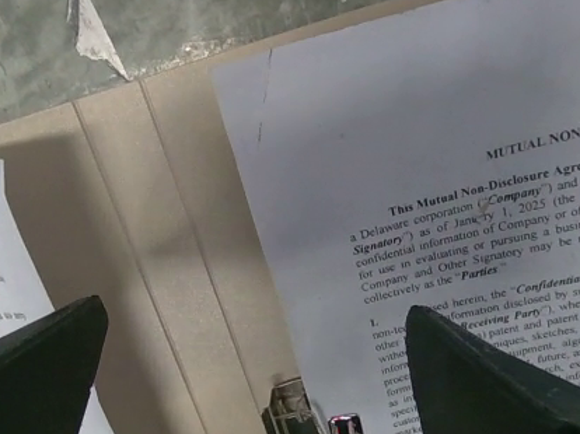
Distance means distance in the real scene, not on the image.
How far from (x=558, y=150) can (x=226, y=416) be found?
0.133 m

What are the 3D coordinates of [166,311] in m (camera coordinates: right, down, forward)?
(-0.040, 0.030, 0.173)

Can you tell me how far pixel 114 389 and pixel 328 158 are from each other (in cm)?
10.7

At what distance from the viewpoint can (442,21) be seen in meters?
0.145

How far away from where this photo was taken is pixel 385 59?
148mm

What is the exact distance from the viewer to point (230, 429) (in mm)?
186

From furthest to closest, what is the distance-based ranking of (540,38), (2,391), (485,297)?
(485,297) → (540,38) → (2,391)

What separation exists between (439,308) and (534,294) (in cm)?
2.9

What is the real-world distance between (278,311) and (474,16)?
100 millimetres

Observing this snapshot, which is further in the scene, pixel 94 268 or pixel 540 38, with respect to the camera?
pixel 94 268

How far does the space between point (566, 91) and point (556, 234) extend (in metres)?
0.040

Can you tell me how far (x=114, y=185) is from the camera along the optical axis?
0.162 m

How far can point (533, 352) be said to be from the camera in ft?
0.569

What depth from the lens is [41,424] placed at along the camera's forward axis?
0.106 metres

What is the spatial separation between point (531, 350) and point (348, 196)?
0.257ft

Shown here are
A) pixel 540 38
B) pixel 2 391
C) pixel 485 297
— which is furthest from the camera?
pixel 485 297

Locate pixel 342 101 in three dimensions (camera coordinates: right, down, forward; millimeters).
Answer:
(14, -31, 151)

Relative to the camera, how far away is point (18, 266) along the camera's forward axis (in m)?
0.170

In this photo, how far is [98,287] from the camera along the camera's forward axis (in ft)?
0.563

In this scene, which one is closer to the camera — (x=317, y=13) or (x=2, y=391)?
(x=2, y=391)

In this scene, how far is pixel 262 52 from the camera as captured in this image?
148 mm

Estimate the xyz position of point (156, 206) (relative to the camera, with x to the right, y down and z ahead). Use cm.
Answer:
(-4.0, -0.3, 16.3)

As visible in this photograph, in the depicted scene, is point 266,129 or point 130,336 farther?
point 130,336
